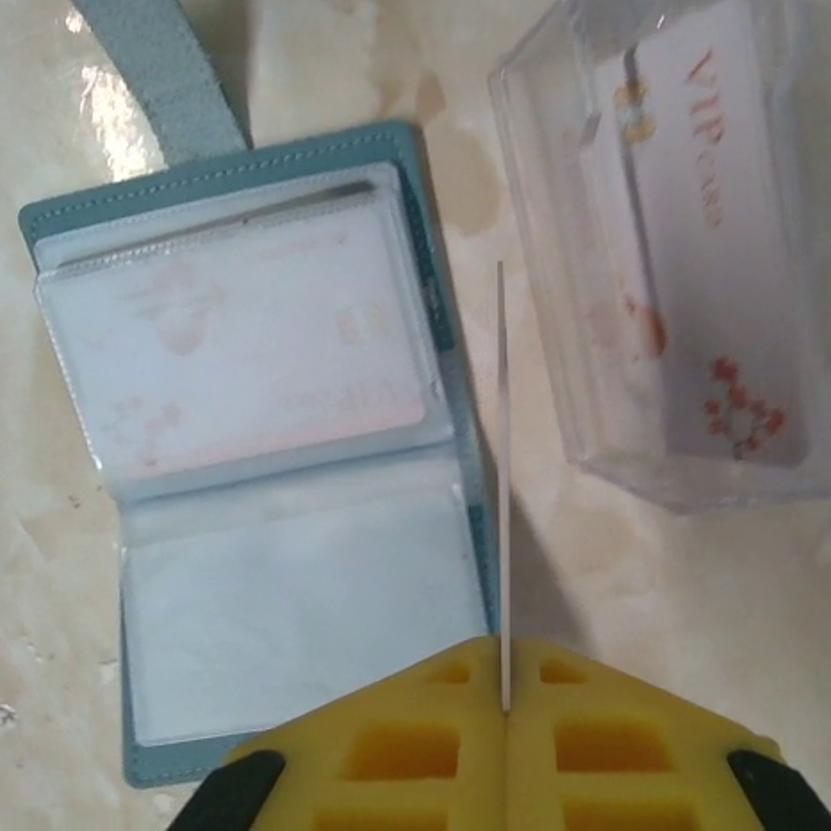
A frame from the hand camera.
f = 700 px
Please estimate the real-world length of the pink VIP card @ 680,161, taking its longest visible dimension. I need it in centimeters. 9 centimeters.
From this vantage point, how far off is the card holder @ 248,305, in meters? 0.17 meters.
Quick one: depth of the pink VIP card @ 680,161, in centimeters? 13 centimeters.
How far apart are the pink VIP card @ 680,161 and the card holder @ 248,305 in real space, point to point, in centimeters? 11 centimeters.
